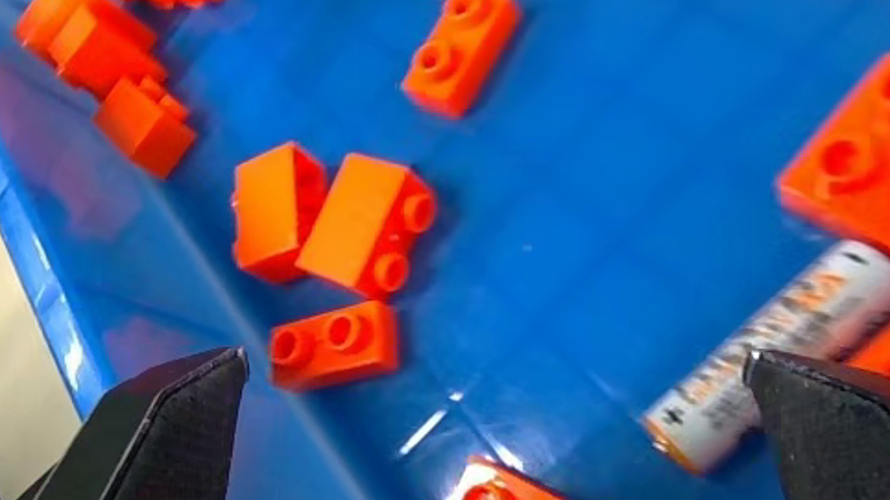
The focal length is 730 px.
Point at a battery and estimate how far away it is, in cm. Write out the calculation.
Pixel: (842, 297)
Edge pixels: (662, 450), (889, 258)
Span in the image = sqrt((889 - 662)**2 + (450 - 258)**2) = 297 px
Real span ~ 4.9 cm
Depth = focal length * real span / span in the image = 730 * 4.9 / 297 = 12.0 cm
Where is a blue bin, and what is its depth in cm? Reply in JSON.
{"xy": [612, 231], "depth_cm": 15.5}
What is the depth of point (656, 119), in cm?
15.8
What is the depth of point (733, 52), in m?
0.154
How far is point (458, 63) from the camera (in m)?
0.179
